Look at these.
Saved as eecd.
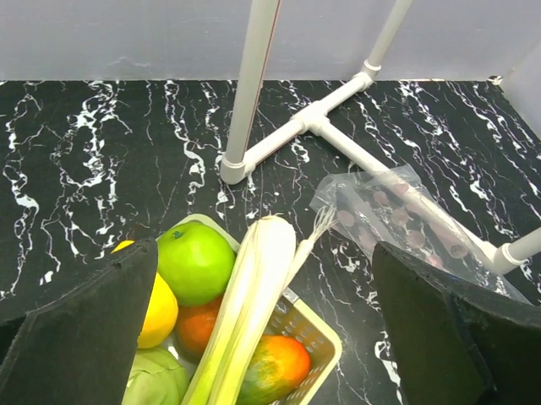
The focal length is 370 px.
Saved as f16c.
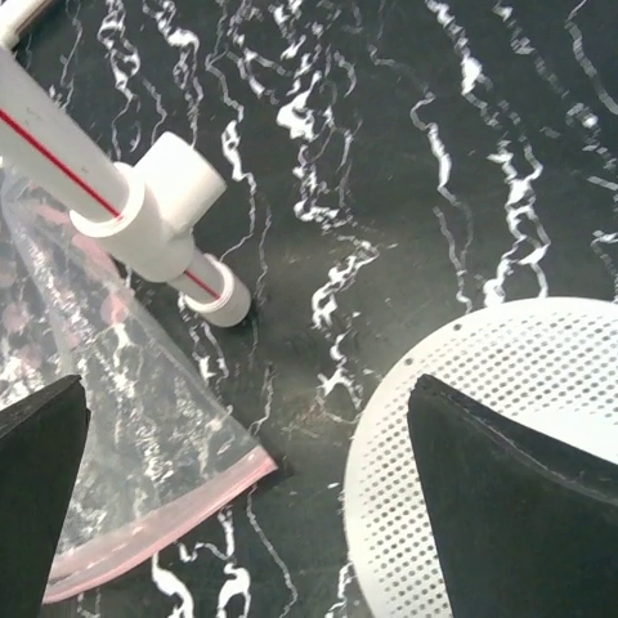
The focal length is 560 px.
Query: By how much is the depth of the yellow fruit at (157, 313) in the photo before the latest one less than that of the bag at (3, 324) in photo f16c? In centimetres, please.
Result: 9.5 cm
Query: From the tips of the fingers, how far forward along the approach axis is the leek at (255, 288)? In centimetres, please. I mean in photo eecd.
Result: 6.4 cm
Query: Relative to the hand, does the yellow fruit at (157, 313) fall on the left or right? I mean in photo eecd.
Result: left
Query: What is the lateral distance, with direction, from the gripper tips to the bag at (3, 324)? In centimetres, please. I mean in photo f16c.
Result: 17.0 cm to the left
